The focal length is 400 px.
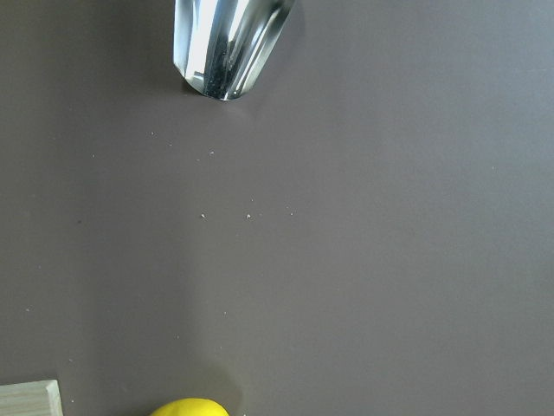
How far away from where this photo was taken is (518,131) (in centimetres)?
36.3

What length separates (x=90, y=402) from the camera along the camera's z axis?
14.00 inches

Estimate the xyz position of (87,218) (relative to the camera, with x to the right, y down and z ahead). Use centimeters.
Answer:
(-16.7, 1.1, 35.0)

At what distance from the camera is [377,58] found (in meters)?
0.356

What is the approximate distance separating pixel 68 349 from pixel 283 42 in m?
0.331

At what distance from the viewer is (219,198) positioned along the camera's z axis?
0.354 meters

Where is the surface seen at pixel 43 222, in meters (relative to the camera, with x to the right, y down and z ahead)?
(-0.205, 0.014, 0.349)

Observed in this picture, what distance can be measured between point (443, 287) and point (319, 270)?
0.114 metres

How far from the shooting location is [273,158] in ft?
1.164

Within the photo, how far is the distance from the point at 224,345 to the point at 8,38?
0.327 metres

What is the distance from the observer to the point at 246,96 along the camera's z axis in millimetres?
352

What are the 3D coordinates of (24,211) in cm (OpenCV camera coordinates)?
(-22.1, 0.4, 34.8)

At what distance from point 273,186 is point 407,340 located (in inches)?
7.30

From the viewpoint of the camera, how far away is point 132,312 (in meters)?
0.355

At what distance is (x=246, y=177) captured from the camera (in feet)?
1.163

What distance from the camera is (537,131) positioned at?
363 mm

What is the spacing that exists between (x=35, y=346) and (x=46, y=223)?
0.359ft
